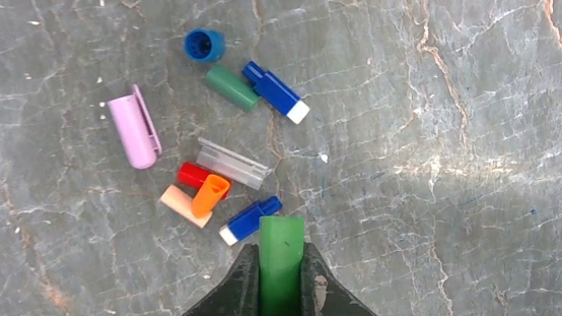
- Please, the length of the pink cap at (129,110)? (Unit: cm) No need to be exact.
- About 4 cm
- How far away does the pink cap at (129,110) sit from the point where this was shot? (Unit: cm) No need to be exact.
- About 23 cm
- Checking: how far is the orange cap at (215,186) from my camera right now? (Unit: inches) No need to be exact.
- About 10 in
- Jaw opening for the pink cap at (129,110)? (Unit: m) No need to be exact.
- About 0.02 m
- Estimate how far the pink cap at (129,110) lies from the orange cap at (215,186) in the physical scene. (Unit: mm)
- About 61 mm
